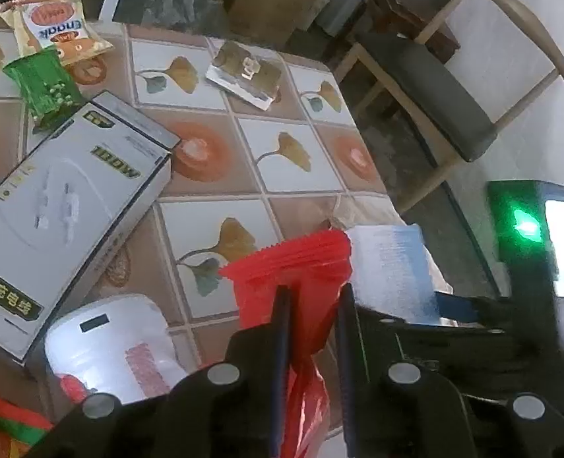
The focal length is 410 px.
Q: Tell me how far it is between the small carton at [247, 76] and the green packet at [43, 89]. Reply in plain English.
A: About 7.8 in, straight-line.
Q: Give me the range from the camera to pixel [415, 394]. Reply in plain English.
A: Somewhere near 2.8 in.
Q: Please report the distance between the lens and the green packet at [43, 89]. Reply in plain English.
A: Somewhere near 10.0 in.
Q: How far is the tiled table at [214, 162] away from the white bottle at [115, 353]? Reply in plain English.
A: Somewhere around 8.2 in.
